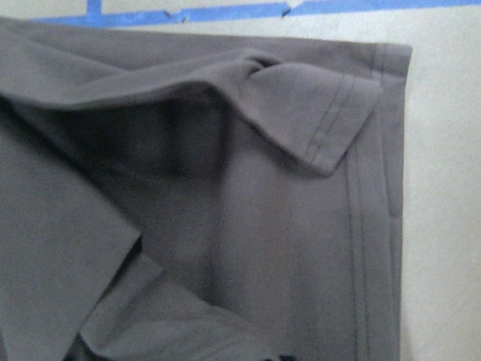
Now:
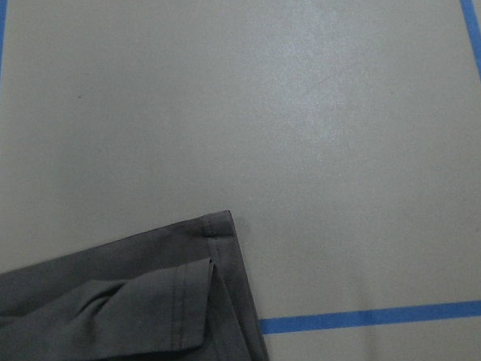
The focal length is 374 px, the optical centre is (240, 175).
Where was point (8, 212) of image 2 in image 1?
out of view
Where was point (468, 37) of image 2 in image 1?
out of view
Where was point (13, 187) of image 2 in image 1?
out of view
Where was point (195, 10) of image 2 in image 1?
out of view
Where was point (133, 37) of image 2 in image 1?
out of view
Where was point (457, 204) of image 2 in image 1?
out of view
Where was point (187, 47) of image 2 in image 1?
out of view
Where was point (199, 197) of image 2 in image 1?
out of view
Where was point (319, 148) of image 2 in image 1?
out of view
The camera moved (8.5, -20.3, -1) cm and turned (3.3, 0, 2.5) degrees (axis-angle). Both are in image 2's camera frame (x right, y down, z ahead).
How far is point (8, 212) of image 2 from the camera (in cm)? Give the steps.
In image 1: out of view, so can't triangulate
Estimated depth ≈ 28.4 cm
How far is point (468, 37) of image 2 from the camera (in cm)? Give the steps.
In image 1: out of view, so can't triangulate
Estimated depth ≈ 30.4 cm
